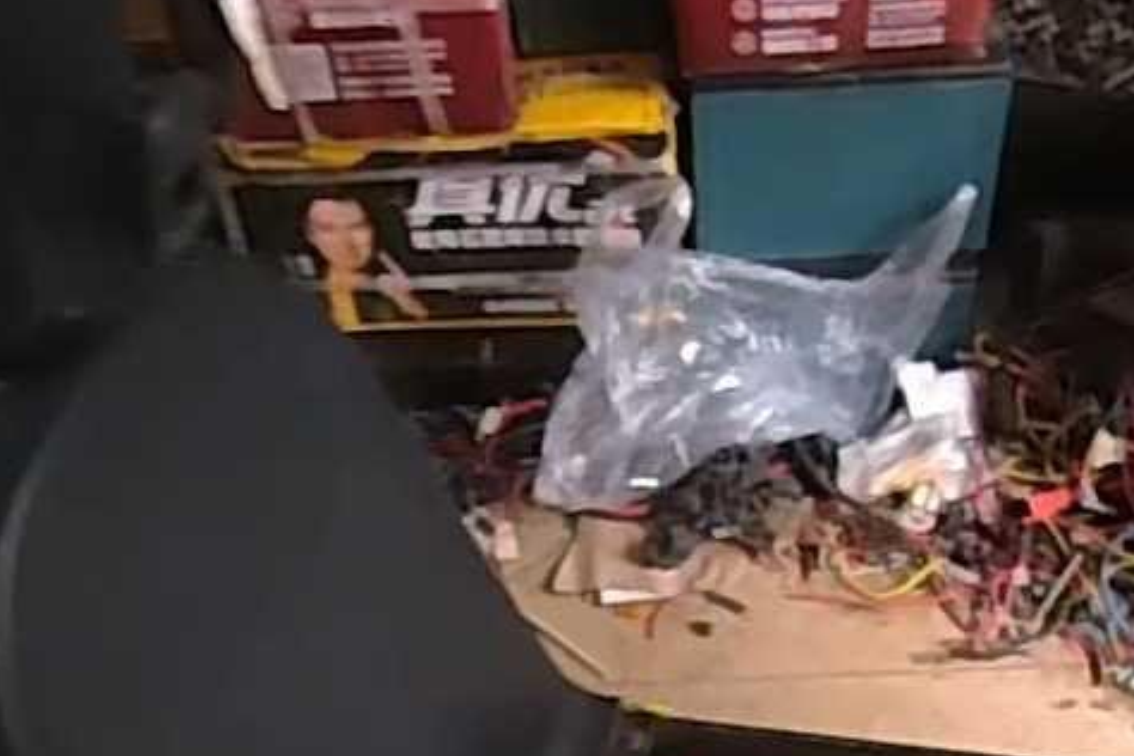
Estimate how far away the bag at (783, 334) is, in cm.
110.0
